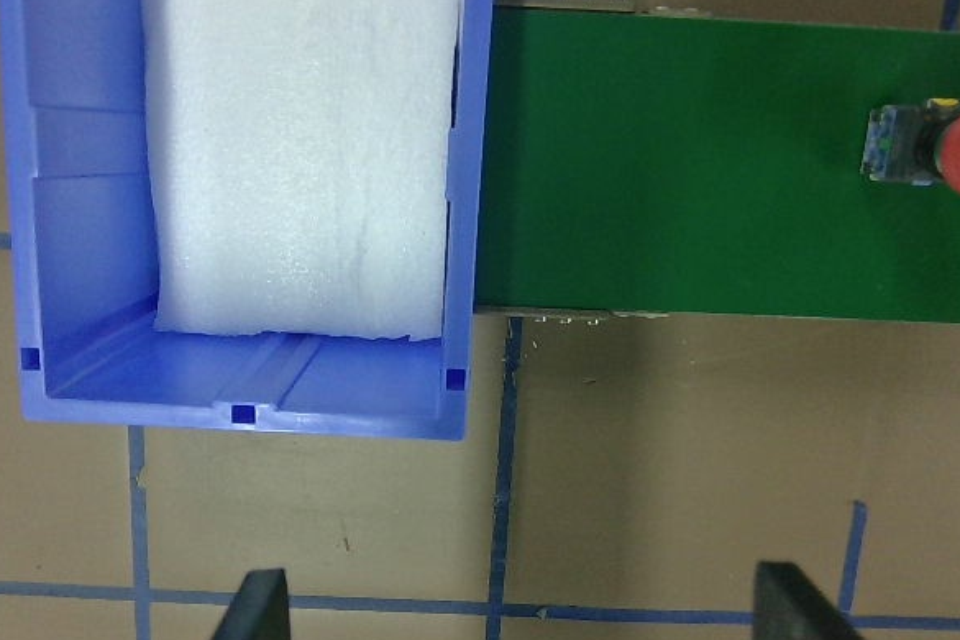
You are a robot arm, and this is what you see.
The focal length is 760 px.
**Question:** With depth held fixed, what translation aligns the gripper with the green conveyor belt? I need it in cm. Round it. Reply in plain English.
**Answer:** You point straight at the green conveyor belt after moving 10 centimeters to the right and 11 centimeters up.

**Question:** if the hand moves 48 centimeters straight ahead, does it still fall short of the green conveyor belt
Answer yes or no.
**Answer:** no

